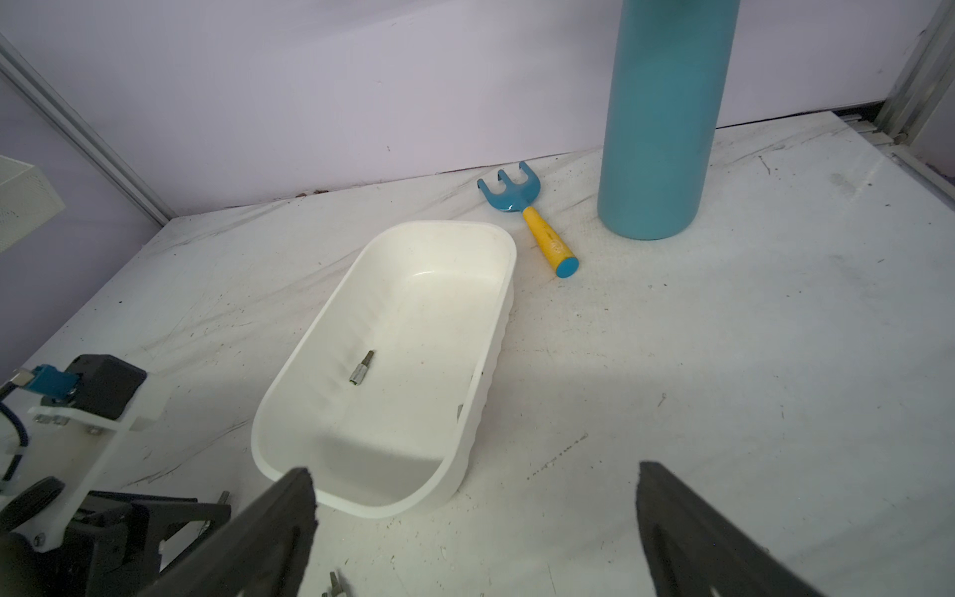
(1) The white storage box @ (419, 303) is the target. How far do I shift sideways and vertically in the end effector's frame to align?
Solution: 6.0 cm to the left, then 8.8 cm down
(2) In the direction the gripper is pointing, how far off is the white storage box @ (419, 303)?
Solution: 26.3 cm
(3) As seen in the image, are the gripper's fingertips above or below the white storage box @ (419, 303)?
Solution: below
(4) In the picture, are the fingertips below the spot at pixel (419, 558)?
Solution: no
